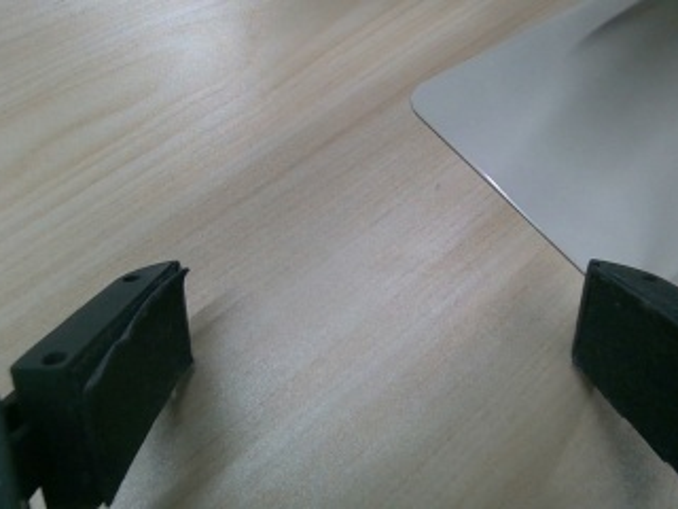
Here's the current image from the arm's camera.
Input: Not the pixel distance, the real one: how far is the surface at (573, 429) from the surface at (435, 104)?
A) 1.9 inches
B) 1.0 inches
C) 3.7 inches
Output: C
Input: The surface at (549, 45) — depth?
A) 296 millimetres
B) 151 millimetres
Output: B
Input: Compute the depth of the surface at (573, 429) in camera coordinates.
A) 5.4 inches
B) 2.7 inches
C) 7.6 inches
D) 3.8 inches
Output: D
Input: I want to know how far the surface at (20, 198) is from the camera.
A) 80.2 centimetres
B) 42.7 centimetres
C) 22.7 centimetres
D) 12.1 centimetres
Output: D
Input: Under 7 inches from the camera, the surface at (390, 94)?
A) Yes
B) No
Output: A
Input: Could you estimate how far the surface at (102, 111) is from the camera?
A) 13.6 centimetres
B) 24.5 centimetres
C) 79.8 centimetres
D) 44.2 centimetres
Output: A
